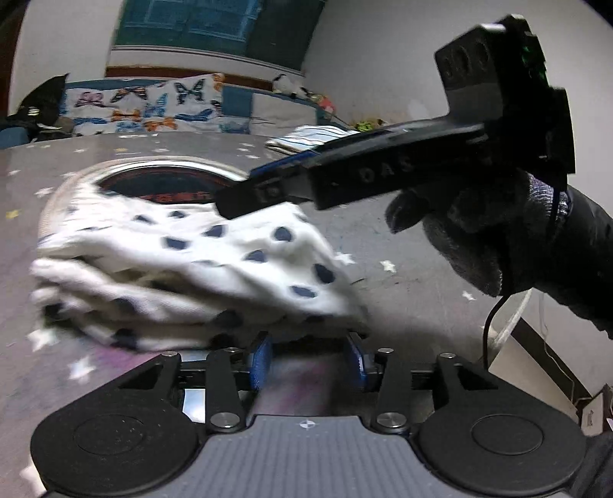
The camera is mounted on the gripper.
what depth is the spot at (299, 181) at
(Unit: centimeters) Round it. 13 centimeters.
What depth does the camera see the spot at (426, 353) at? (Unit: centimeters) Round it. 24 centimeters.
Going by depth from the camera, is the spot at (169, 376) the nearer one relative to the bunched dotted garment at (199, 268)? Yes.
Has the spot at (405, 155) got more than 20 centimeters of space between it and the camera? No.
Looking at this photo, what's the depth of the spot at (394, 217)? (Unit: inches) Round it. 6 inches.
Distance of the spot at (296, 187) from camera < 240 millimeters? Yes.
